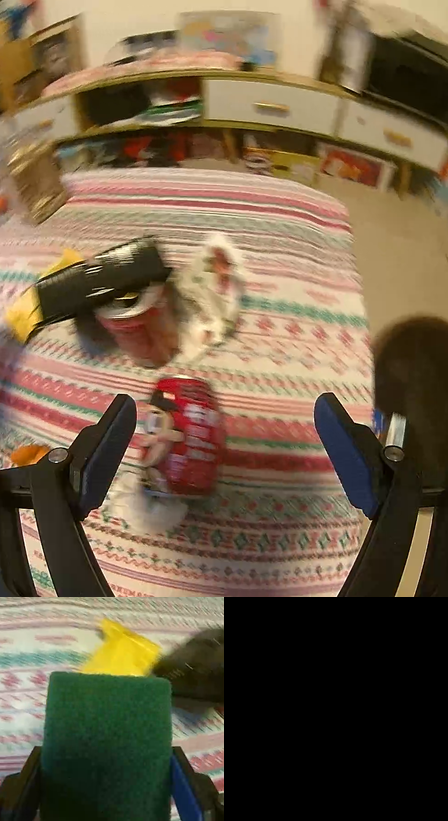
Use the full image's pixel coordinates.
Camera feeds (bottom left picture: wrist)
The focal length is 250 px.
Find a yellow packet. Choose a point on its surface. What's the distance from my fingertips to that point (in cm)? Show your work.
Where the fingertips would meet: pixel (106, 754), depth ~ 13.1 cm
Yellow packet: pixel (121, 648), depth ~ 24.6 cm
Forward = object depth - fingertip depth = 24.6 - 13.1 = 11.5 cm
Right of the fingertips ~ 1.5 cm
Down from the fingertips ~ -7.5 cm
Total distance = sqrt(forward**2 + right**2 + down**2) = sqrt(11.5**2 + 1.5**2 + (-7.5)**2) = 13.8 cm
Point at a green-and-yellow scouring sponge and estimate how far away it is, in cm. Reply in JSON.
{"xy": [107, 759], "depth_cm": 10.1}
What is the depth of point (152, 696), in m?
0.11
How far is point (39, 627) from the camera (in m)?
0.26
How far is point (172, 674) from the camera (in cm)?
22.2
